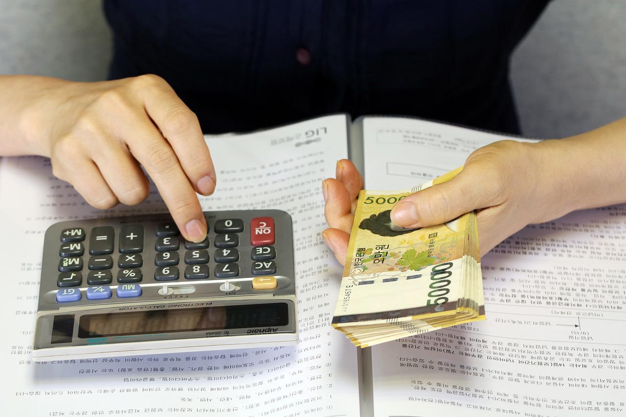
**Question:** Please estimate how far the spot at pixel [350, 280] lies from the calculator display screen at [183, 319]. (Unit: inches) Just the number.
**Answer:** 3.9

**Question:** Please estimate how far the spot at pixel [331, 131] lies from the stack of banknotes at [407, 274]. (Unit: inches) Just the number.
**Answer:** 6.3

**Question:** Please estimate how far the calculator at [166, 287] lies from the spot at pixel [100, 286]. (Unit: inches) Just the number.
**Answer:** 1.5

**Question:** How far back from the lens is the calculator display screen at [183, 319] (inches)? Just the number.
**Answer:** 20.2

**Question:** How far from the camera would you say the calculator at [166, 287] is (inches)? Just the number.
**Answer:** 20.9

